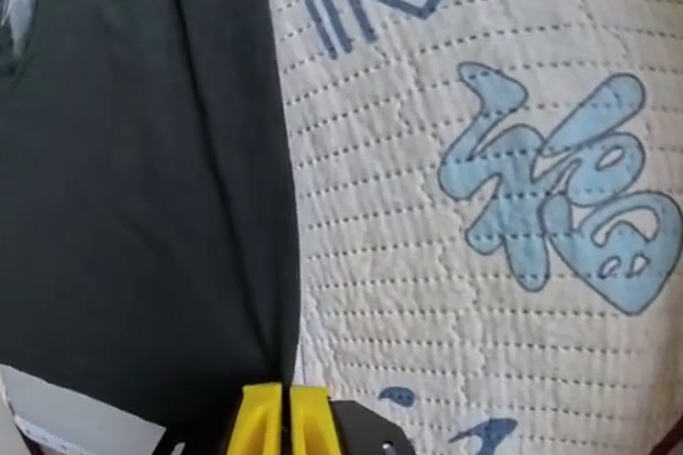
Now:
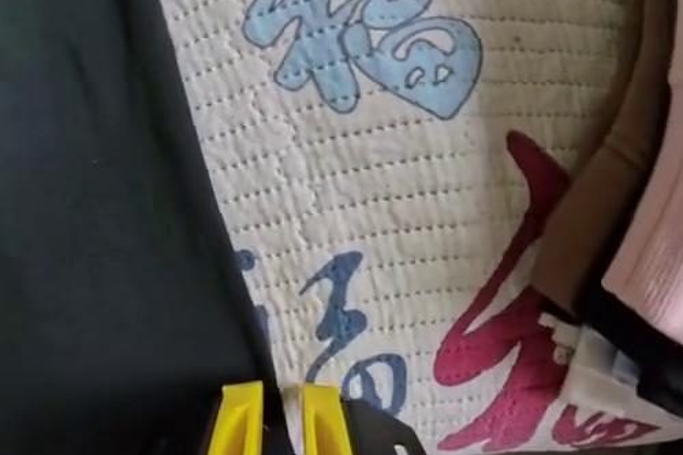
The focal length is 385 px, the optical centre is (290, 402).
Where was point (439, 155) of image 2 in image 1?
[614, 350]
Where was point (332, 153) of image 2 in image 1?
[510, 325]
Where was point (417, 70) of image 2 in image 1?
[613, 259]
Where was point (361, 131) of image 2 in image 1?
[543, 311]
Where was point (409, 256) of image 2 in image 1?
[561, 434]
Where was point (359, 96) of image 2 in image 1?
[549, 277]
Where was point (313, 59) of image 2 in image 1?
[508, 225]
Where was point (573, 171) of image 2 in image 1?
out of view
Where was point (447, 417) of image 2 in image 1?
out of view
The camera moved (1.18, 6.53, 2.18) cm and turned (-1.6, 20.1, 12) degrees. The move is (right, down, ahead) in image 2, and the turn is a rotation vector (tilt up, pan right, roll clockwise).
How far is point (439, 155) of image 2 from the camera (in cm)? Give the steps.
In image 1: (614, 350)
Lens distortion: too large to triangulate
Depth: about 15.5 cm
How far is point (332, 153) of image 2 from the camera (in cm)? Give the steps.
In image 1: (510, 325)
Lens distortion: too large to triangulate
Depth: about 16.5 cm
